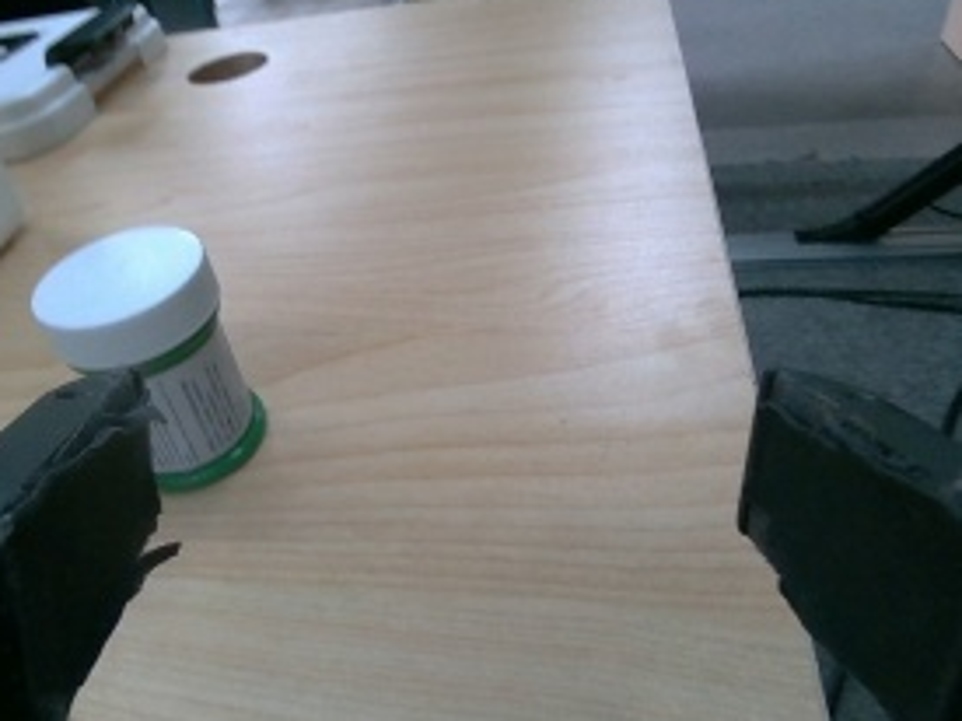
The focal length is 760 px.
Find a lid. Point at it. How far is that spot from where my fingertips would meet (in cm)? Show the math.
Where the fingertips would meet: at (446, 425), depth ≈ 11.2 cm
Lid: at (127, 292), depth ≈ 16.6 cm
Ahead = object depth − fingertip depth = 16.6 − 11.2 = 5.4 cm
Right of the fingertips ≈ -6.5 cm
Down from the fingertips ≈ -2.5 cm
Total distance = √(ahead² + right² + down²) = √(5.4² + (-6.5)² + (-2.5)²) = 8.8 cm
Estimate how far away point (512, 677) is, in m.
0.14
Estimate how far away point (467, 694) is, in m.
0.14
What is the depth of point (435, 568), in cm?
16.3
